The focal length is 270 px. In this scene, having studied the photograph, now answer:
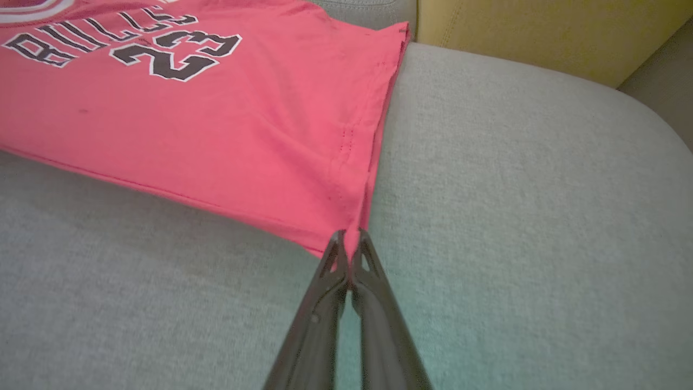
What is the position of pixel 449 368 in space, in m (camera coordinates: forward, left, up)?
(0.135, -0.053, -0.078)

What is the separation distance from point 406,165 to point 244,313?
0.447 ft

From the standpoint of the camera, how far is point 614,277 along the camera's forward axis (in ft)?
0.543

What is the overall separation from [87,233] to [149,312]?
6.3cm

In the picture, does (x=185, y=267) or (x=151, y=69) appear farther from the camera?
(x=151, y=69)

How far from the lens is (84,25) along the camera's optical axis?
231mm

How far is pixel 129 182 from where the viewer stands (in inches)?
6.02

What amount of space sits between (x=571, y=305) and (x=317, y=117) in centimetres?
19.7

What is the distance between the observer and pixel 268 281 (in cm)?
14.4

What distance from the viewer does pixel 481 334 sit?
0.143 m

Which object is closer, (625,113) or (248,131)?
(248,131)

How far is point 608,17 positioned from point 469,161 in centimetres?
31.8

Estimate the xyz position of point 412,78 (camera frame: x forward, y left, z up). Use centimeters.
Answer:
(23.7, -5.8, 12.3)

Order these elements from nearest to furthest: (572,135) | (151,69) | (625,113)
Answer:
(151,69) < (572,135) < (625,113)

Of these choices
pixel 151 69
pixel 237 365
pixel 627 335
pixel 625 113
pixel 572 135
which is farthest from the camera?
pixel 625 113

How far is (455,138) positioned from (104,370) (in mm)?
253

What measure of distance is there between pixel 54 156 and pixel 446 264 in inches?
9.66

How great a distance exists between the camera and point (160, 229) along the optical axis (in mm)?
151

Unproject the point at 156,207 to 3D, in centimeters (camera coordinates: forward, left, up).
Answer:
(15.6, 11.3, 0.5)

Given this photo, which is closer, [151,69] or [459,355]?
[459,355]

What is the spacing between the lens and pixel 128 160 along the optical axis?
5.99 inches

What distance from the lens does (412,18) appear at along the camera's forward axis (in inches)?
16.74

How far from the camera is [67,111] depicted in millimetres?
163
